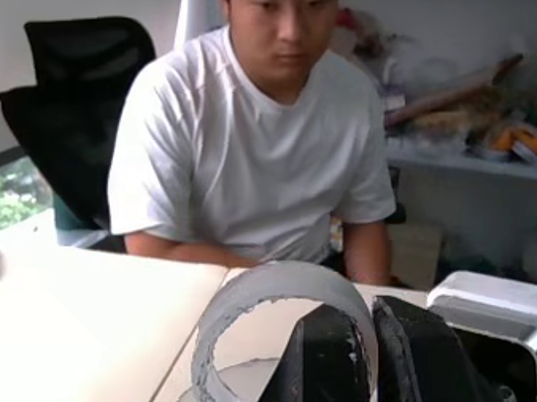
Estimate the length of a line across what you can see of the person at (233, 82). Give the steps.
Real size ≈ 39.9 cm
Edge pixels: (137, 78), (375, 89)
Apparent size = √((375 − 137)² + (89 − 78)²) = 238 px
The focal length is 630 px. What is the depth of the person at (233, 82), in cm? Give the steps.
Depth = focal length × real size ÷ apparent size = 630 × 39.9 ÷ 238 = 105.6 cm
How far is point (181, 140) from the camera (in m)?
0.93
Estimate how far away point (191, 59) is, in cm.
93.1
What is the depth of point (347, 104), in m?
1.04
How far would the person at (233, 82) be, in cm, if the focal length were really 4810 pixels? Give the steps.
Depth = focal length × real size ÷ apparent size = 4810 × 39.9 ÷ 238 = 806.4 cm
